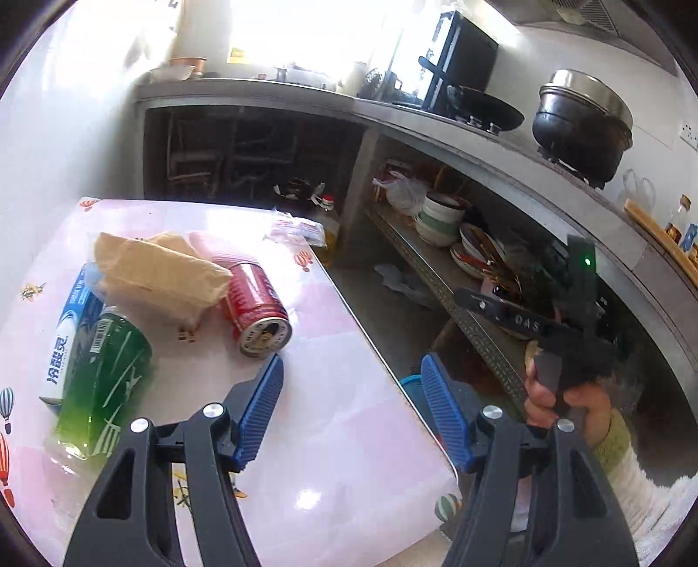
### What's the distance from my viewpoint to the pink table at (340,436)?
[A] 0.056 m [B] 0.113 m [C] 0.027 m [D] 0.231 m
D

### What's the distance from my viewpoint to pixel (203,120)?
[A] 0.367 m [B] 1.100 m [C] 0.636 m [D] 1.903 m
B

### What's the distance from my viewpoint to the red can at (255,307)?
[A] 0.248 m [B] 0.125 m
A

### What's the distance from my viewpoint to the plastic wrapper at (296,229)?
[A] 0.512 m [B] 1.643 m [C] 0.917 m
A

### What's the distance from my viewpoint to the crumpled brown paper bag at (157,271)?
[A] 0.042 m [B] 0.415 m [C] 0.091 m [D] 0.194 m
D

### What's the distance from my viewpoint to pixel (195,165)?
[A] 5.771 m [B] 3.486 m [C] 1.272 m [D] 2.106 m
C

